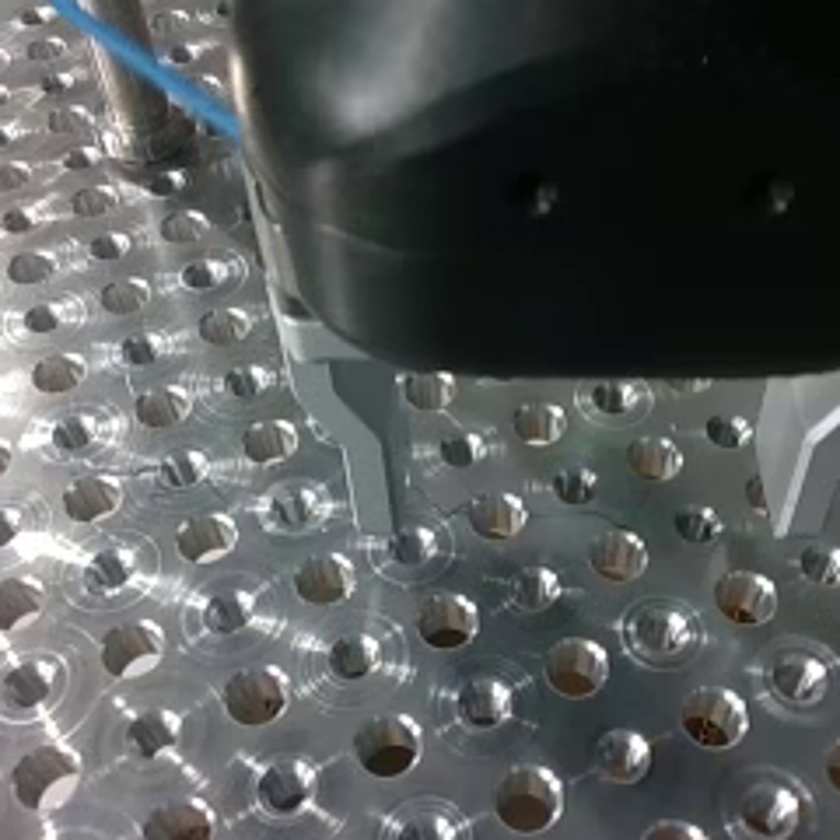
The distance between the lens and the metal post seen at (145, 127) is 0.212 meters.
